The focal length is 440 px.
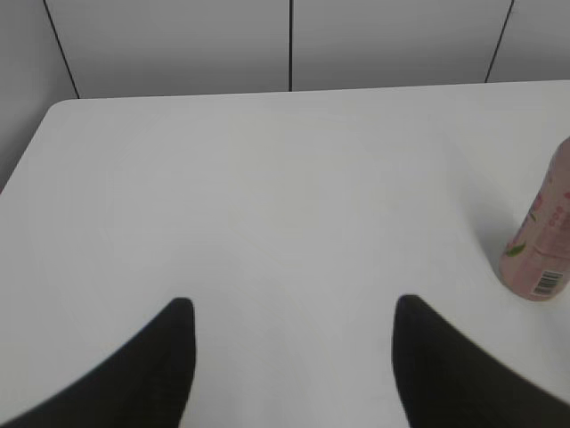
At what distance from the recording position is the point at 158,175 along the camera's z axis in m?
0.564

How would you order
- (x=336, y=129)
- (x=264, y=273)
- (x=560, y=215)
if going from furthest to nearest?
(x=336, y=129) > (x=264, y=273) > (x=560, y=215)

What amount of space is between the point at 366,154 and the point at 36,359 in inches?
17.04

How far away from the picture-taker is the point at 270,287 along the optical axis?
43.2cm

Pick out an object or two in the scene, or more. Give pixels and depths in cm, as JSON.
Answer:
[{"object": "master kong oolong tea bottle", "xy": [541, 242], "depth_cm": 38.0}, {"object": "white table", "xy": [268, 197], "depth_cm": 53.0}]

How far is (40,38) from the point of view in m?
0.664

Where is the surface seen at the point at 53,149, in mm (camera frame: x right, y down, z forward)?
(-318, -69, 609)

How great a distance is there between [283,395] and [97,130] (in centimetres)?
46.9

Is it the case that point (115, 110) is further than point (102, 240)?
Yes

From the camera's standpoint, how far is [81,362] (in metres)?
0.380

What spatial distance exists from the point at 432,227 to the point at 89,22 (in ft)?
1.957

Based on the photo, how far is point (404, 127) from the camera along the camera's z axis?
2.092 ft

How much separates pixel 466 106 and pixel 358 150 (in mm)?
213

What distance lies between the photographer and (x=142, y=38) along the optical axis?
0.712 meters

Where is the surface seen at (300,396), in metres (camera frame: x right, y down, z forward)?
(0.012, 0.158, 0.354)

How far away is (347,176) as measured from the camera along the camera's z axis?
55.6 centimetres

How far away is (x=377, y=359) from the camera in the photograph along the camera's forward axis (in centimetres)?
37.5

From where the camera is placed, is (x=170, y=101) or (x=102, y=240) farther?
(x=170, y=101)
